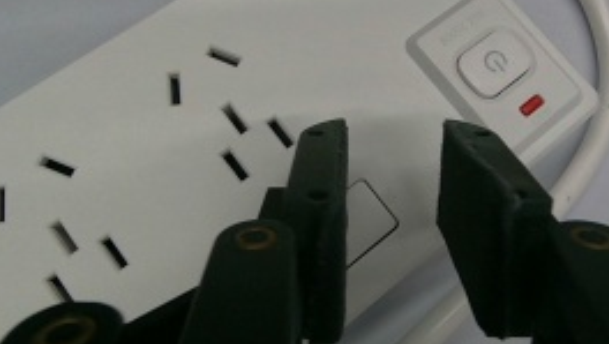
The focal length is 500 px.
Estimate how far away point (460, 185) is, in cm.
8.9
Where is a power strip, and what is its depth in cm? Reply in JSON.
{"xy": [70, 204], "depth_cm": 10.7}
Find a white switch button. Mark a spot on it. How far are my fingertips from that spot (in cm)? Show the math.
Where the fingertips would meet: at (404, 168), depth ≈ 11.2 cm
White switch button: at (497, 61), depth ≈ 12.0 cm
Ahead = object depth - fingertip depth = 12.0 - 11.2 = 0.8 cm
Right of the fingertips ≈ 2.3 cm
Down from the fingertips ≈ -2.6 cm
Distance = sqrt(ahead^2 + right^2 + down^2) = sqrt(0.8^2 + 2.3^2 + (-2.6)^2) = 3.6 cm
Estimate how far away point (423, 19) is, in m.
0.124
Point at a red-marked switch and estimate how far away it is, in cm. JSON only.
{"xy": [534, 102], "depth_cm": 12.0}
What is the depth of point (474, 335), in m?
0.131
